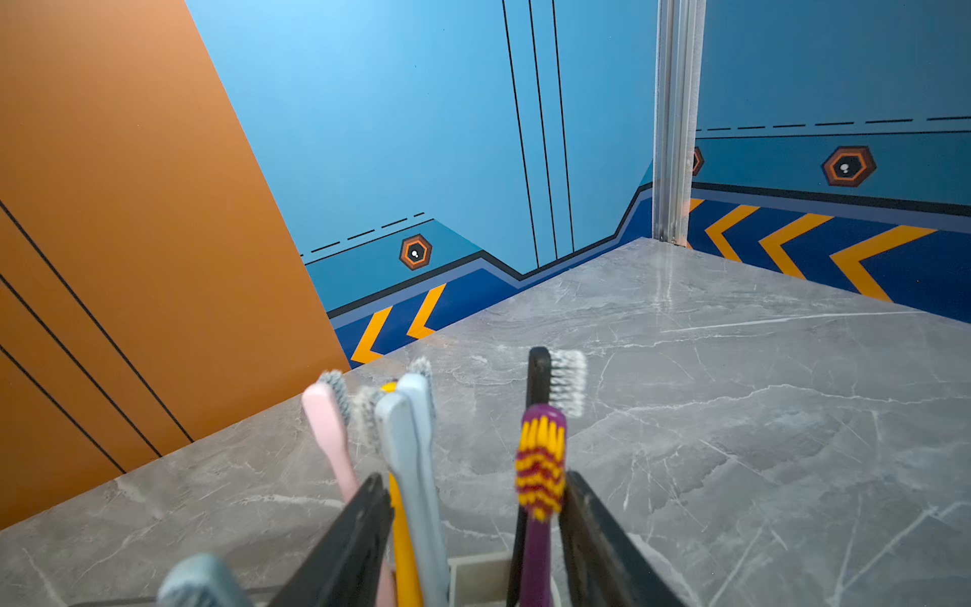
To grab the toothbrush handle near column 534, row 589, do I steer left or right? right
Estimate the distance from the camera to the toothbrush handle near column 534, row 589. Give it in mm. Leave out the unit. 85
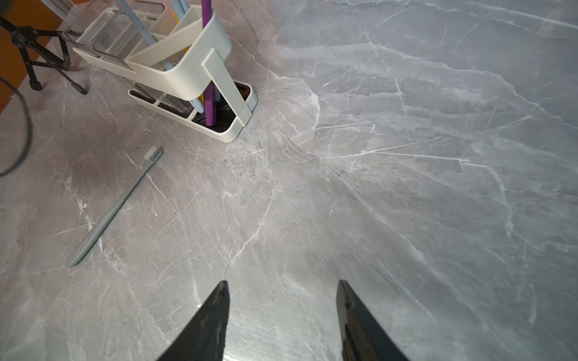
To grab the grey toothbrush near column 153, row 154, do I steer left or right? left
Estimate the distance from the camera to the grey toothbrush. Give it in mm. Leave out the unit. 300
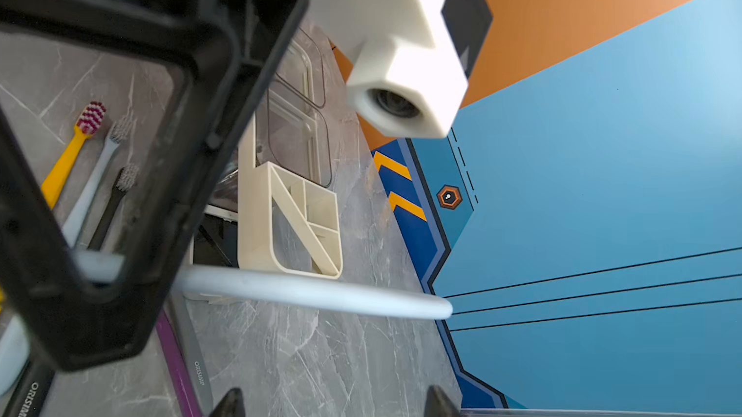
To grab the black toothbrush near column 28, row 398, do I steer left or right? left
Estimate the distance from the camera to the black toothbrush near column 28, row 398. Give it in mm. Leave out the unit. 182
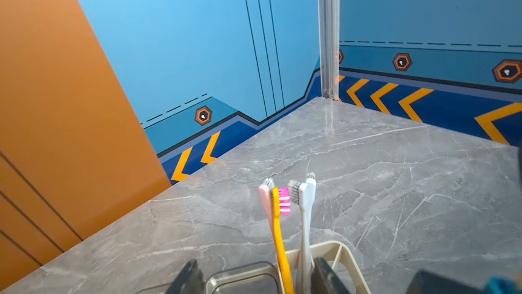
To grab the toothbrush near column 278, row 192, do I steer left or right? right
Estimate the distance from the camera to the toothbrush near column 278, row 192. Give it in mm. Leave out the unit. 193
